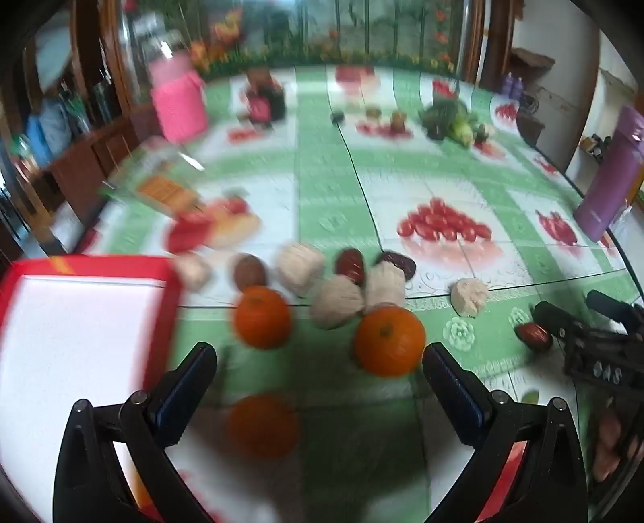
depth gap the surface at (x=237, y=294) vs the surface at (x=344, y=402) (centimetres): 3.8
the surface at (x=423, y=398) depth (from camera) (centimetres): 10.7
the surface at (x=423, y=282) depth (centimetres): 15.1
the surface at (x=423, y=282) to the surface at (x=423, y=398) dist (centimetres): 7.5
